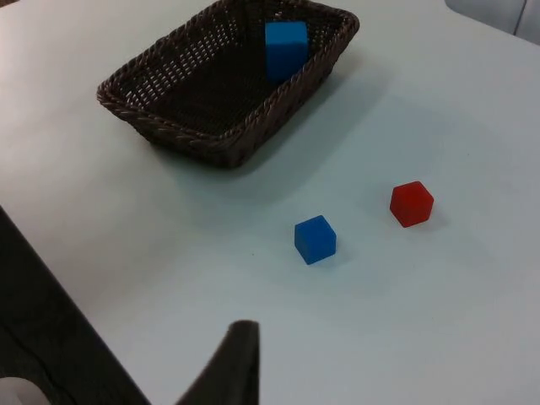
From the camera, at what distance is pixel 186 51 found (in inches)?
25.19

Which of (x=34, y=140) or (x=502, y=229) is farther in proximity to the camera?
(x=34, y=140)

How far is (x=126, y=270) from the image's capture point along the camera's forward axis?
1.558 ft

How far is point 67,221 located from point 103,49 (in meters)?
0.323

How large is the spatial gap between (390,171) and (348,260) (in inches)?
5.14

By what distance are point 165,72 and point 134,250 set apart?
24.4 cm

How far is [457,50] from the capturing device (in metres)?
0.704

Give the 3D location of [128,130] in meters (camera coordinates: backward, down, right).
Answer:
(-0.610, -0.103, -0.166)

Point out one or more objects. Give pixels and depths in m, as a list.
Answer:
- basket (194,139): 0.492 m

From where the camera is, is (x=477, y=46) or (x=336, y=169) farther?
(x=477, y=46)

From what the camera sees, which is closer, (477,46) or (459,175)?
(459,175)

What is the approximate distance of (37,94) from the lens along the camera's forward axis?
26.06 inches

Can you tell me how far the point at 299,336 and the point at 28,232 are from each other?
288 mm

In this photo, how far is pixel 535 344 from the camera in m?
0.413

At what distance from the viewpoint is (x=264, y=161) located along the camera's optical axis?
56.8 centimetres

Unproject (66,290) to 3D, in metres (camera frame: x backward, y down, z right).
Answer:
(-0.463, 0.066, -0.181)

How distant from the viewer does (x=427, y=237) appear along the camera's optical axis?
19.27 inches

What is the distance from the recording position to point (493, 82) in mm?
652
